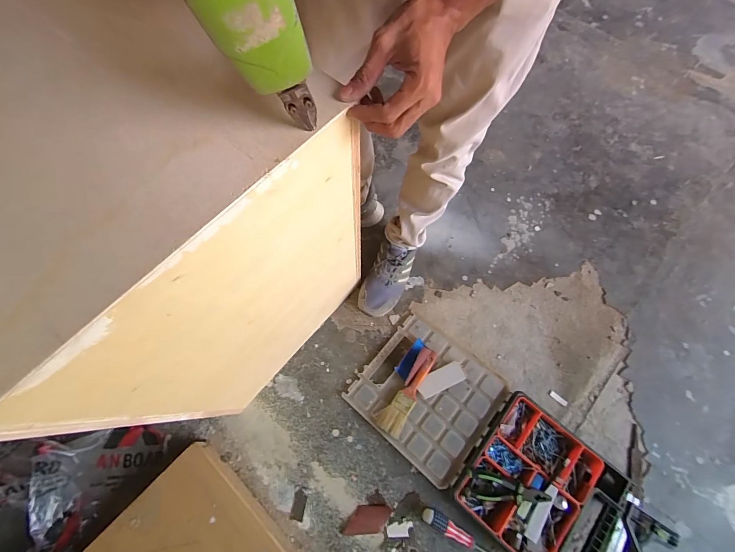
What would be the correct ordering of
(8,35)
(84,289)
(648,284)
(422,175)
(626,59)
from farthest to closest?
(626,59)
(648,284)
(422,175)
(8,35)
(84,289)

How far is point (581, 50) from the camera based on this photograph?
1.250m

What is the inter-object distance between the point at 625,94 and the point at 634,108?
7.9cm

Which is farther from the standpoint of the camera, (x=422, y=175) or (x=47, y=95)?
(x=422, y=175)

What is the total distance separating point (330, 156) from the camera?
38.8 cm

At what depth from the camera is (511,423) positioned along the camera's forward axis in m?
0.721

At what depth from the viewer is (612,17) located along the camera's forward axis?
1.304m

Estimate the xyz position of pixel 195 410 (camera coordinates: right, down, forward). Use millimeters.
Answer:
(-289, 225, 547)

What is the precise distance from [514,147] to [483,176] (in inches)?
6.86

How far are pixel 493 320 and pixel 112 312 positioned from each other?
31.95 inches

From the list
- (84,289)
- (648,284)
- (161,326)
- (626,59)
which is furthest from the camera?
(626,59)

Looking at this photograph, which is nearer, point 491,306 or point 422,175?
point 422,175

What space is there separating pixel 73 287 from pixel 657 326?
1139 mm

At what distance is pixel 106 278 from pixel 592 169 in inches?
49.26

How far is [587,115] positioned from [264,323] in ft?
4.142

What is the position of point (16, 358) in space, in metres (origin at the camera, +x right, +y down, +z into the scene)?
(-0.269, 0.063, 0.250)

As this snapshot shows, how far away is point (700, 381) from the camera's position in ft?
2.522

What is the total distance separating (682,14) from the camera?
1293 millimetres

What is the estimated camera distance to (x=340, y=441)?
754 mm

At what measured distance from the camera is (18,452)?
73.9 centimetres

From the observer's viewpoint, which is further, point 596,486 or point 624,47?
point 624,47

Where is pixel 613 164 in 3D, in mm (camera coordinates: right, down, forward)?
(788, -356, 1046)

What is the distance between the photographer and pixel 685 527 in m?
0.651
